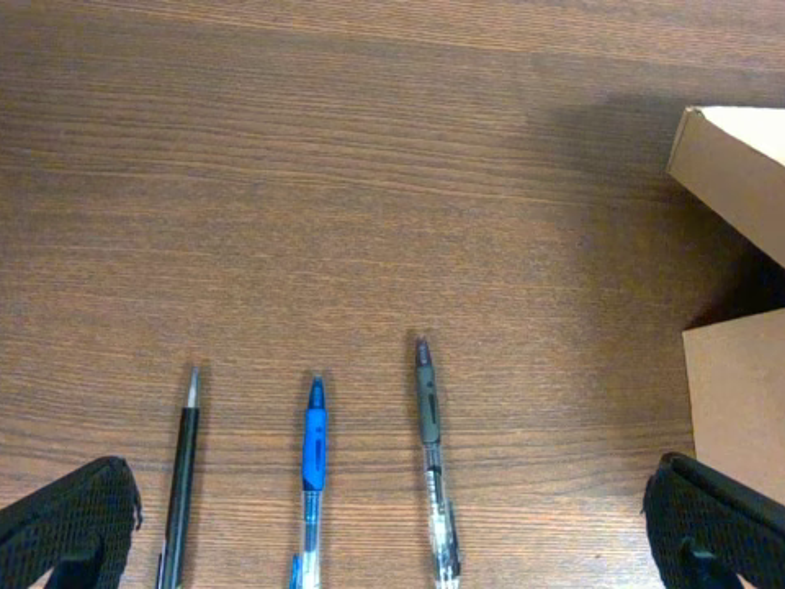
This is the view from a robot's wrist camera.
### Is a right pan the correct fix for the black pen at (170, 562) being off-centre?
No

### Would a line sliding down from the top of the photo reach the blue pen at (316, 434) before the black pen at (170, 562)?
Yes

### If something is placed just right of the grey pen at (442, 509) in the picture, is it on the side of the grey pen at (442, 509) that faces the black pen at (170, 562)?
No

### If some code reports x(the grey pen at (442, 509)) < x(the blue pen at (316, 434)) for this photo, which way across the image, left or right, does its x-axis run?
Left

